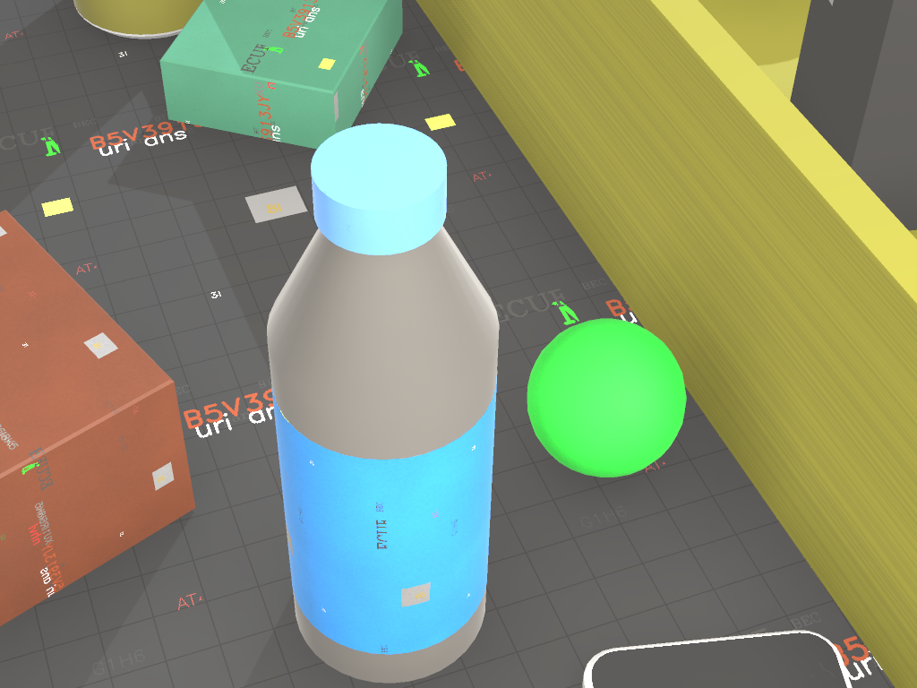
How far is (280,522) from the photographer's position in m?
0.483

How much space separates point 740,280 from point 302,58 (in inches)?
8.51

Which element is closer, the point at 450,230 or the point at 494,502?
the point at 494,502

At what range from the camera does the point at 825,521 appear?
1.504 feet

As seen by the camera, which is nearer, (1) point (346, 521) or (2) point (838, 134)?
(1) point (346, 521)

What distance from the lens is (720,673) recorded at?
1.440 feet

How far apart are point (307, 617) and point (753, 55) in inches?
13.14

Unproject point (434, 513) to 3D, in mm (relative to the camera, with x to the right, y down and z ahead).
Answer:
(-6, 43, 393)

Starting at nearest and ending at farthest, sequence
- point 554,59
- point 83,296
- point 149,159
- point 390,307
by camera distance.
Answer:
point 390,307 → point 83,296 → point 554,59 → point 149,159

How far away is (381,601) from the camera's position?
0.415m

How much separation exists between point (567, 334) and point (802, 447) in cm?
7.8

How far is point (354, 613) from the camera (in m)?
0.421

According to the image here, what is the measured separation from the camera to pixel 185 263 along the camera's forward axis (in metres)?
0.564

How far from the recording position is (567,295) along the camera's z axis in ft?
1.823

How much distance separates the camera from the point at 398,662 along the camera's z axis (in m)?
0.437

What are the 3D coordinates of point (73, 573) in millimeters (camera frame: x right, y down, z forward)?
(-114, 68, 464)

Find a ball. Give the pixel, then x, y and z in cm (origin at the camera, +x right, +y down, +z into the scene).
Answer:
(606,398), at (4.4, 1.6, 46.3)

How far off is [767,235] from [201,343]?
20.1 centimetres
